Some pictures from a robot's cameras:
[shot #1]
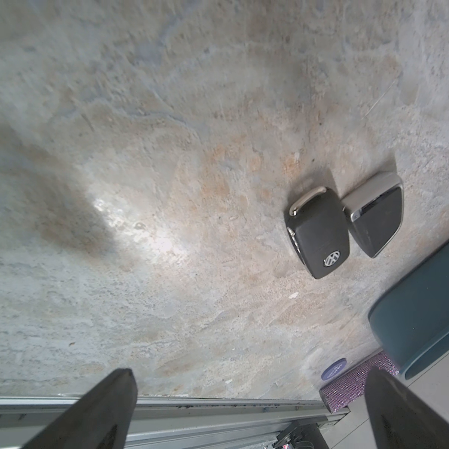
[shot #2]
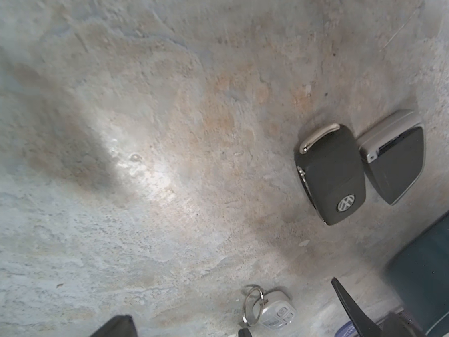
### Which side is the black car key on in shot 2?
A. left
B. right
B.

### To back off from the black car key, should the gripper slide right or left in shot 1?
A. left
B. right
A.

